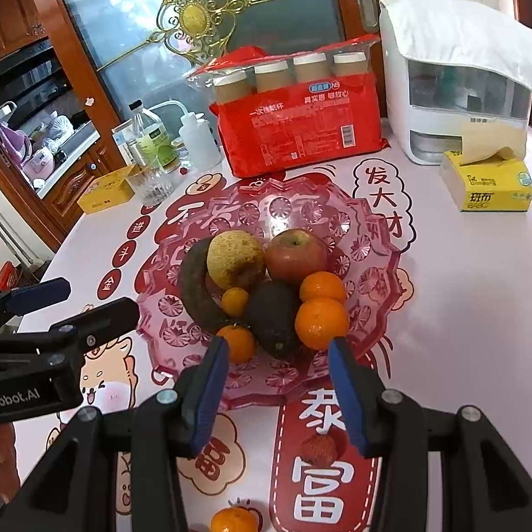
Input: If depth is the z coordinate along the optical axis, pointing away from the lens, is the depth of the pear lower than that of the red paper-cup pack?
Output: Yes
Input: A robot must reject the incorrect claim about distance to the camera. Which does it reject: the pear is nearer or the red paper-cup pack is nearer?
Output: The red paper-cup pack is nearer
